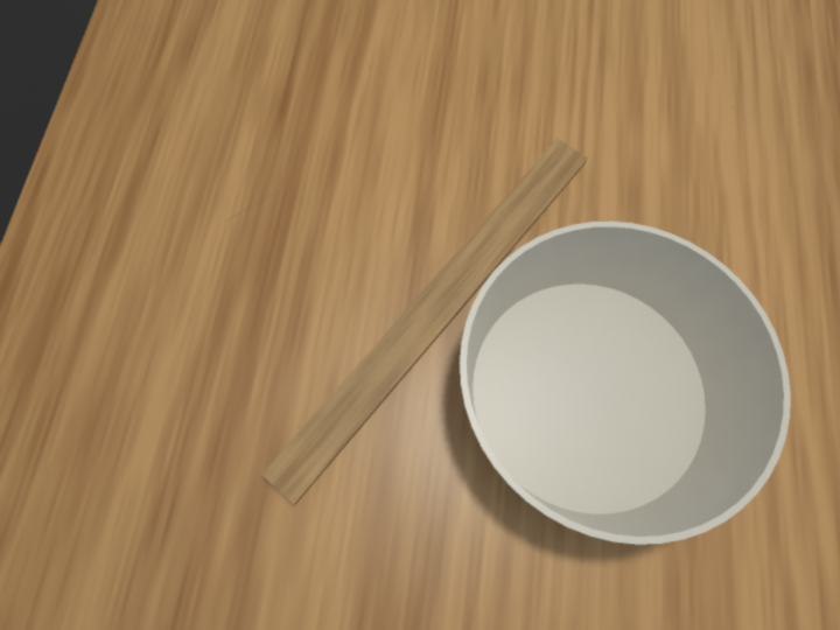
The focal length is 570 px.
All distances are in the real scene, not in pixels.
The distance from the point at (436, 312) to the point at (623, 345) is 9.3 centimeters.
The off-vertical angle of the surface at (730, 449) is 8°.
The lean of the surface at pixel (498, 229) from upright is 90°.
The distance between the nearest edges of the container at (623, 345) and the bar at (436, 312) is 1.5 centimeters.
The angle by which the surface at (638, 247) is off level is 83°.
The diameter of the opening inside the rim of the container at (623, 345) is 12.4 centimeters.
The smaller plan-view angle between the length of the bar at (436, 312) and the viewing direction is 40°.
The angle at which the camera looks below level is 72°.
